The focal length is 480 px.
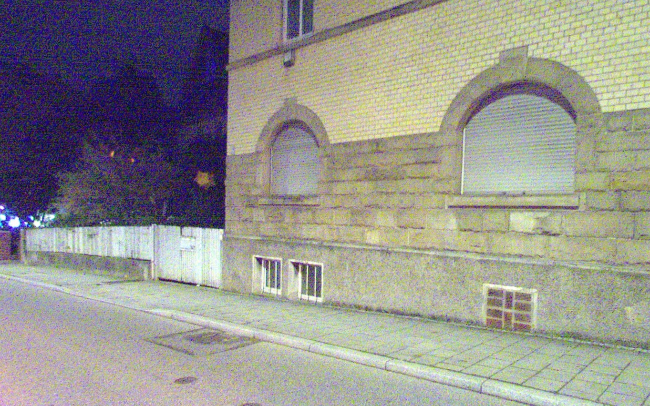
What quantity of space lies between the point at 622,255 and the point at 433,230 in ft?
8.53

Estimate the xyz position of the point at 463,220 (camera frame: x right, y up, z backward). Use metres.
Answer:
(2.02, -0.25, -6.75)

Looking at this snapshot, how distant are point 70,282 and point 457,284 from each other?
1202 centimetres

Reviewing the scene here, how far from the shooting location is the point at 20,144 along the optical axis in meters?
30.2

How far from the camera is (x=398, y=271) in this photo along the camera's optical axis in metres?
7.47

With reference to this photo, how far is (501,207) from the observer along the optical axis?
6.36 m

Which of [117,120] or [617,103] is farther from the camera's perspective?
[117,120]

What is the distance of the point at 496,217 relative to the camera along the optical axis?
6382 millimetres

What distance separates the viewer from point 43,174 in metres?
29.5

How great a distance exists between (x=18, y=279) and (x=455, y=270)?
47.5 ft

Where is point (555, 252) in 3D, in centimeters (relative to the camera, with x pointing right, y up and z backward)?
(292, -60, -580)

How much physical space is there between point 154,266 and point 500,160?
1032 cm

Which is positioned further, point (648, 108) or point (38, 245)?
point (38, 245)

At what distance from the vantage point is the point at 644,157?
513 cm

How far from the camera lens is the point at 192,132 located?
1601 inches

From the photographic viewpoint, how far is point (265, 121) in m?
10.2

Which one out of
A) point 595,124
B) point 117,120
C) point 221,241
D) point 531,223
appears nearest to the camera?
point 595,124

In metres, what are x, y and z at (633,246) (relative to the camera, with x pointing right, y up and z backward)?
(3.52, -0.48, -5.16)

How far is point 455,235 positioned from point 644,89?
2913mm

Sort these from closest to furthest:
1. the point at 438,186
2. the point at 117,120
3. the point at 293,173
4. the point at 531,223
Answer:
the point at 531,223 → the point at 438,186 → the point at 293,173 → the point at 117,120

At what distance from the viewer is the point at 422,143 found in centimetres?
732

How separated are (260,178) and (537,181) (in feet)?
19.3
